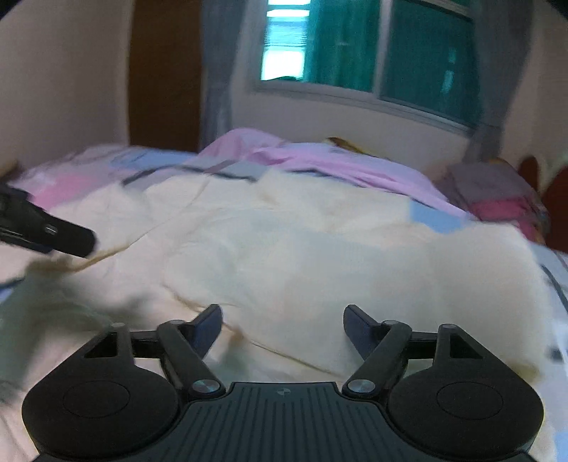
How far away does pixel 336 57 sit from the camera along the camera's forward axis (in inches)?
56.07

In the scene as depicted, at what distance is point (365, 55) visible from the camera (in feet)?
4.47

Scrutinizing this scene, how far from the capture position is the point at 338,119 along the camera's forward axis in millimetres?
1570

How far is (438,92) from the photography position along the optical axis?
1.33m

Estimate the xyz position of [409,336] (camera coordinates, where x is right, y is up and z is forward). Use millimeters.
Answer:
(44, -31, 83)

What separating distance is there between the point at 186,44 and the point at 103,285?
2.02m

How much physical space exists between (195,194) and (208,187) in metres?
0.02

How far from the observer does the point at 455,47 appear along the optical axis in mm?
1123

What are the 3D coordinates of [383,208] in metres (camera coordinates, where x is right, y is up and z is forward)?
(0.126, 0.049, 0.326)

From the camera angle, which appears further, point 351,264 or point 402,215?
point 402,215

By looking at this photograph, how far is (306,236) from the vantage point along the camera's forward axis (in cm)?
27.9

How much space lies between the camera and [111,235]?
23.5 cm

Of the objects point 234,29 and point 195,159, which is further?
point 234,29

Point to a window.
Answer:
(373,57)

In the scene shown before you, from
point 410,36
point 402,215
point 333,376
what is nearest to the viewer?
point 333,376

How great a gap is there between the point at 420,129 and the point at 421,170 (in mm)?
279

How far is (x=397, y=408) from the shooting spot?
0.154ft

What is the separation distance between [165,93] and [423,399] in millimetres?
2219
